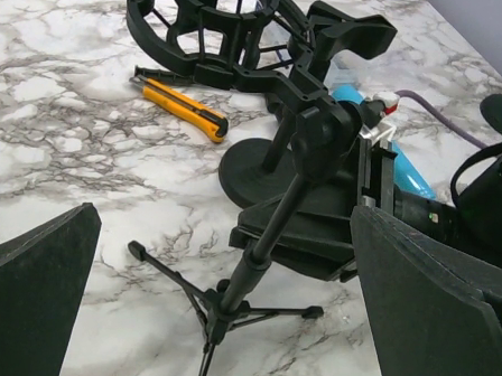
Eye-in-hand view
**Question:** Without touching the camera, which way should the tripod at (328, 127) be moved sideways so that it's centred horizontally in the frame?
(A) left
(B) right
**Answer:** A

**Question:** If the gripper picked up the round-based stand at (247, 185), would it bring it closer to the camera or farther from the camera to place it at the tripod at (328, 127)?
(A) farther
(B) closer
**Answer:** B

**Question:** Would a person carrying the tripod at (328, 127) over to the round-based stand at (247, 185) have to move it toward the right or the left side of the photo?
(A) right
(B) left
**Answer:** B

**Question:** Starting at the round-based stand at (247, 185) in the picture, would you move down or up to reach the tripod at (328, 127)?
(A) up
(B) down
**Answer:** A

